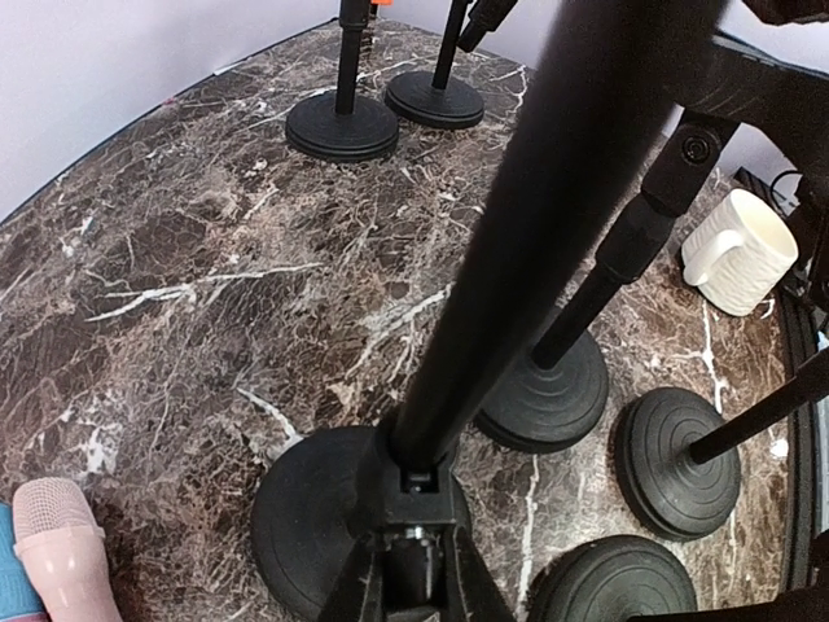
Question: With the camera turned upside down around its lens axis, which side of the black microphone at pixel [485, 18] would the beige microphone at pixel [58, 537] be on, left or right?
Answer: right

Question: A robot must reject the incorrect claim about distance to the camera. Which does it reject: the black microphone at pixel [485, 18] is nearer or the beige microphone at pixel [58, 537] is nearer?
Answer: the black microphone is nearer

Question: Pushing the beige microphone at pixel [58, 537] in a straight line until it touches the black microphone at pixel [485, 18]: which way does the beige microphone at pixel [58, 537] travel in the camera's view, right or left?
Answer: right

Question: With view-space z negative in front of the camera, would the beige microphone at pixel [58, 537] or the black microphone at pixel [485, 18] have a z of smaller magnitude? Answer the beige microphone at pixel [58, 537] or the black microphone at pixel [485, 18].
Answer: the beige microphone

